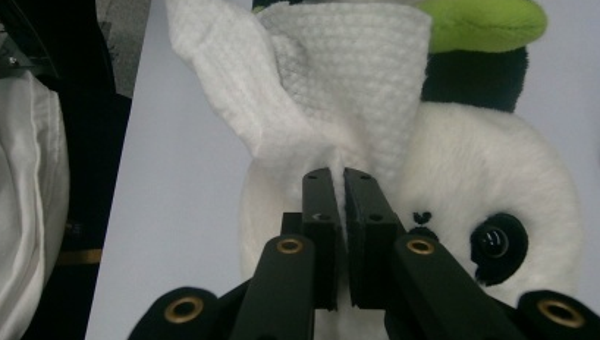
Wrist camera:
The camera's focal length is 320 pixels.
Question: Of pixel [79, 161] and the white tissue near [345, 91], which has the smaller depth? Answer in JSON.
Answer: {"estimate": "white tissue near [345, 91]"}

Question: Estimate the extra distance from the camera to pixel [22, 129] compared with pixel [96, 308]. (in cm) Answer in JSON.
Answer: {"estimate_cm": 10.2}

Question: For this image, determine the depth of pixel [25, 230]. (in cm) Answer in JSON.
Answer: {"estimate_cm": 23.1}

Question: What's the camera's distance to pixel [380, 151] in cm? Answer in JSON.
Answer: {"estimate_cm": 10.2}

